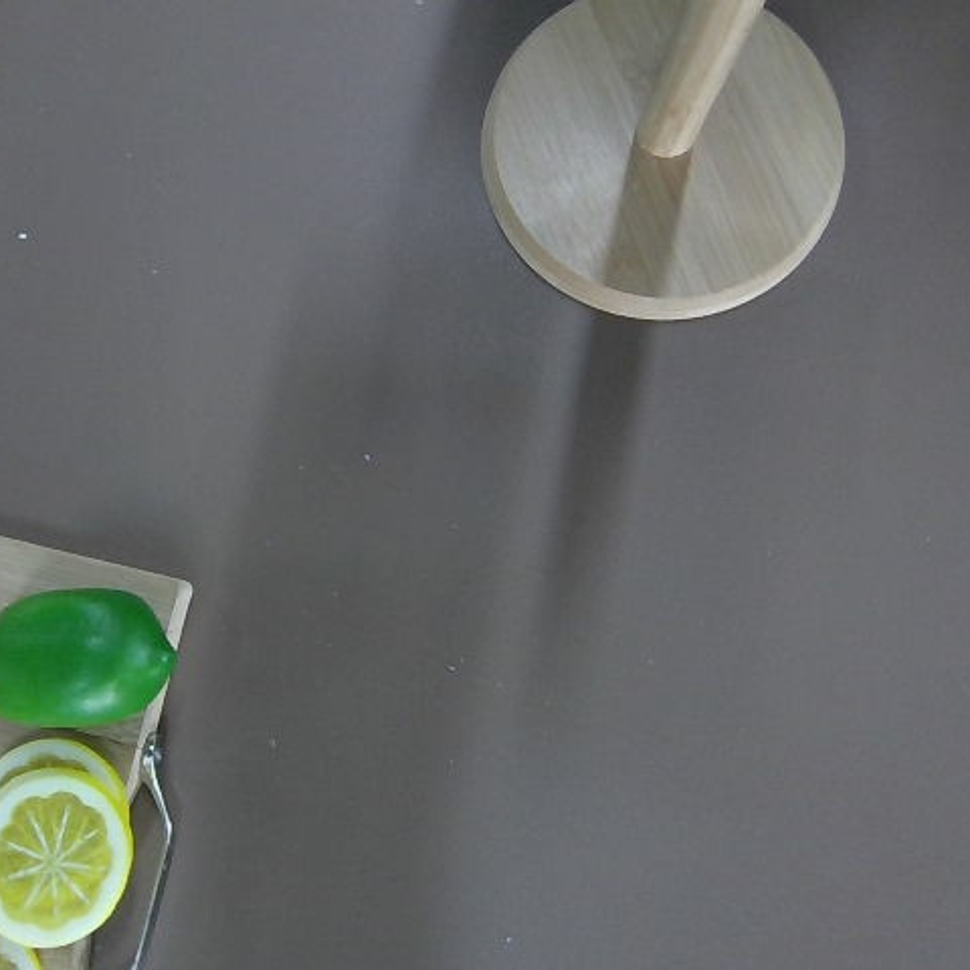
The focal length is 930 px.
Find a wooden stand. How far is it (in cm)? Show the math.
Pixel: (663, 136)
Edges: (483, 159), (843, 159)
Span in the image = 843 - 483 = 360 px
Actual span: about 14.7 cm
Distance from the camera = focal length * actual span / span in the image = 930 * 14.7 / 360 = 38.0 cm
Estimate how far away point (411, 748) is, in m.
0.36
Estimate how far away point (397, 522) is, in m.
0.38
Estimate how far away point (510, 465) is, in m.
0.38
